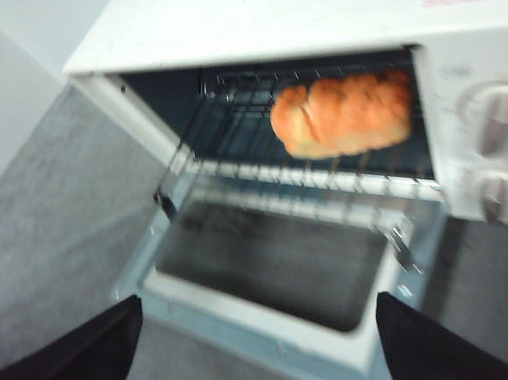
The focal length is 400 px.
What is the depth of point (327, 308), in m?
0.35
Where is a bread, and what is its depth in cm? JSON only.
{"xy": [354, 114], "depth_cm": 28.1}
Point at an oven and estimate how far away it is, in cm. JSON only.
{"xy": [265, 255], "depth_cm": 40.2}
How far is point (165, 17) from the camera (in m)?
0.30
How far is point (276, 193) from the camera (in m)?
0.42
